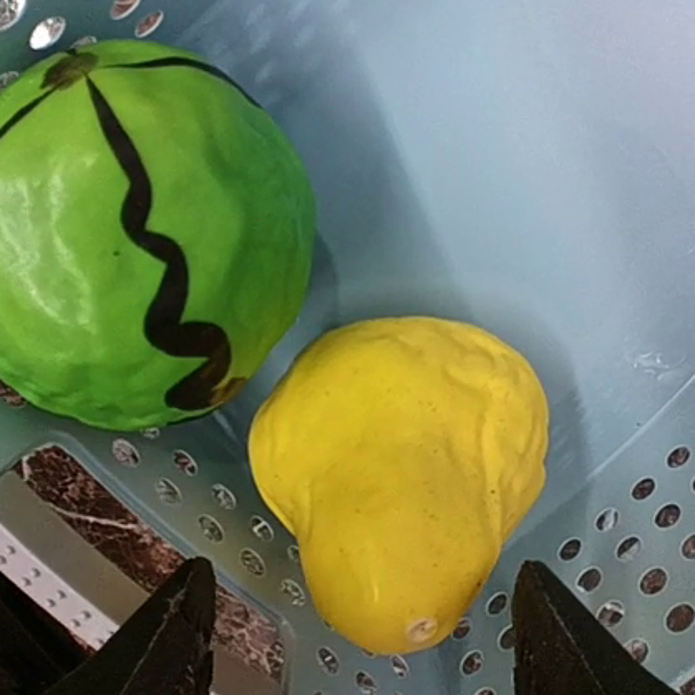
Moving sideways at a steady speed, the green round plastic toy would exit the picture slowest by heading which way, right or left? right
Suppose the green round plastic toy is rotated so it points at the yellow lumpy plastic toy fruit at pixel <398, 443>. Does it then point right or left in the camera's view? right
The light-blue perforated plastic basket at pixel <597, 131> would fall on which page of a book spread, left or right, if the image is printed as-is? right
